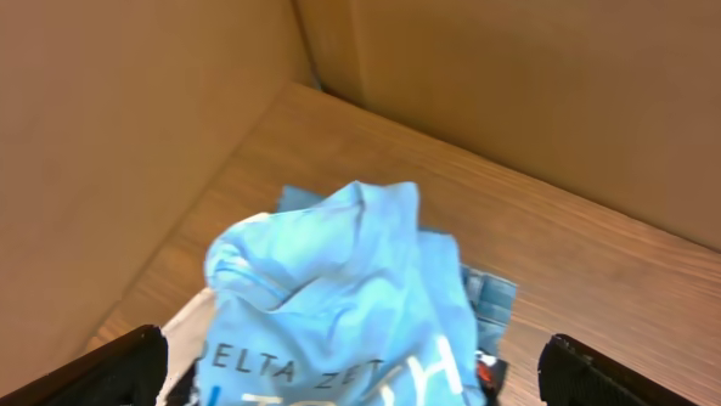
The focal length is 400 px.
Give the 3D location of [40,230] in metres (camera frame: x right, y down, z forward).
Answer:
(-0.272, 0.023, 0.329)

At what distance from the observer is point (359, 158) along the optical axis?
51.0 centimetres

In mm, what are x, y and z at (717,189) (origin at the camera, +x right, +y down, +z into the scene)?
(329, -13, 363)

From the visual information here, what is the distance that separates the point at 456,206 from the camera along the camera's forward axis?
0.475 meters

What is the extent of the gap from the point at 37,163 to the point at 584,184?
1.737 ft

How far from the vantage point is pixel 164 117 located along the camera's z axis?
1.302 ft

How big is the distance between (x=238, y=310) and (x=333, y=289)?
6.6 cm

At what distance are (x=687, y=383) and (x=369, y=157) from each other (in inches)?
16.00

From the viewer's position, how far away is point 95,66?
313mm

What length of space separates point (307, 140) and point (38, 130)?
0.292m

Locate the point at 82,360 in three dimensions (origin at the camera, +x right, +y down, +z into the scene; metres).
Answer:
(-0.051, 0.029, 0.071)

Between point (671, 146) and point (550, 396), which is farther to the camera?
point (671, 146)

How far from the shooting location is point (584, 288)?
0.424 m

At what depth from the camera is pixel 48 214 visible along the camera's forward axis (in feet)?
1.078

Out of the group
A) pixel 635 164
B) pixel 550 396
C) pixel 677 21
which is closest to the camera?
pixel 550 396

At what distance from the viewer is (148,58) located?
1.157 ft

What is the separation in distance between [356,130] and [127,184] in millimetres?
279

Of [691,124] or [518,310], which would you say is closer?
[691,124]

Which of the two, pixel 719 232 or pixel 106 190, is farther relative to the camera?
pixel 719 232

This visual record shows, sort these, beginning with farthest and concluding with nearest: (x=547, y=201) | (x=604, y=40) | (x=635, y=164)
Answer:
(x=547, y=201), (x=635, y=164), (x=604, y=40)

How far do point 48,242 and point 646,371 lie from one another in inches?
22.56

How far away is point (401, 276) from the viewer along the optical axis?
27.0cm

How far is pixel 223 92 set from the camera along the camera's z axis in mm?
459
